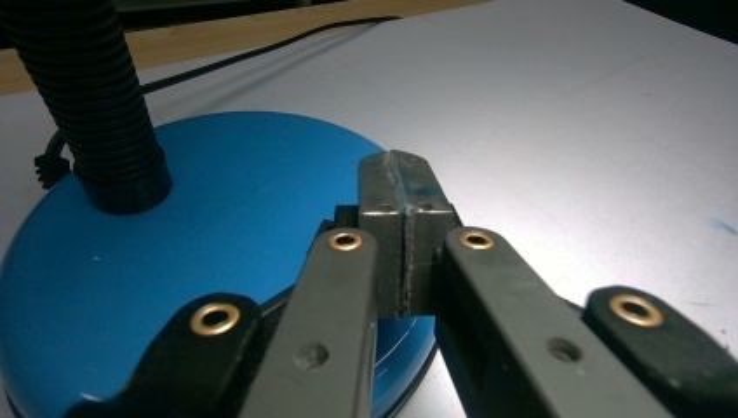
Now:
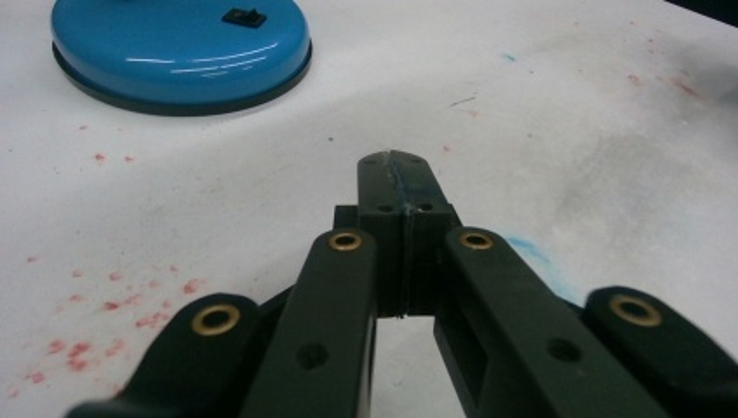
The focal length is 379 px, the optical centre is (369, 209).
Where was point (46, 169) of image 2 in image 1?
out of view
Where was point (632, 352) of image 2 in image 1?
on the gripper
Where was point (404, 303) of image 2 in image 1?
on the gripper
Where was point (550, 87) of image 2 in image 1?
out of view
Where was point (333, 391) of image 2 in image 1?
on the gripper
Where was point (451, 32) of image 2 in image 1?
[618, 177]
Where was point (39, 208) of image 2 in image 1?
out of view
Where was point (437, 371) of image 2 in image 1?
out of view
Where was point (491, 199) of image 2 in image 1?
out of view
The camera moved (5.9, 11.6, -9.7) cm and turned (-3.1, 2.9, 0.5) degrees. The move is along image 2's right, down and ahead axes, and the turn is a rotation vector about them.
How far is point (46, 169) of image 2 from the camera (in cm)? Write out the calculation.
Same point in image 1: out of view, so can't triangulate
Depth ≈ 16.1 cm
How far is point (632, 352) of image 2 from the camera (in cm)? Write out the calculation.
Same point in image 1: it moves with the camera, so can't triangulate
Depth ≈ 5.4 cm
